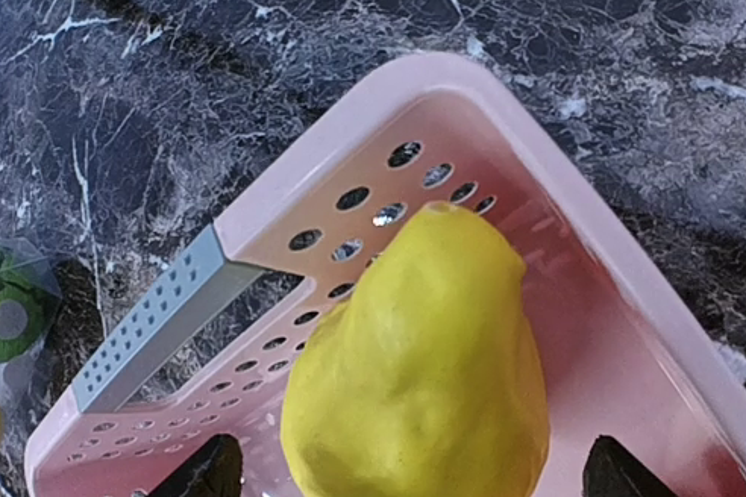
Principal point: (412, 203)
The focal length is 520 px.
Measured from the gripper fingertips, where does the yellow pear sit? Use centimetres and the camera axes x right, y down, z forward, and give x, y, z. [0.1, -1.2, -0.5]
